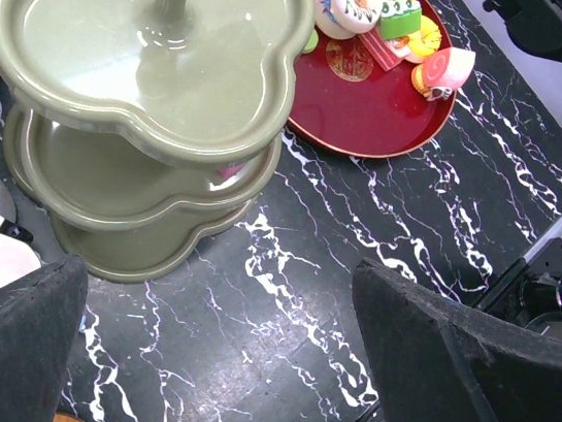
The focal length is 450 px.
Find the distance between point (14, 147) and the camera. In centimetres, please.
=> 42.8 cm
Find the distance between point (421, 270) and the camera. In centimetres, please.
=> 58.4 cm
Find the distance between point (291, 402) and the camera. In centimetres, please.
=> 48.7 cm
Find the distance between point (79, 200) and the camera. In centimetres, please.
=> 32.8 cm
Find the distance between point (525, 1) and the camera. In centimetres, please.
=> 33.1 cm
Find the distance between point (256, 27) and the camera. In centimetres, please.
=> 29.2 cm
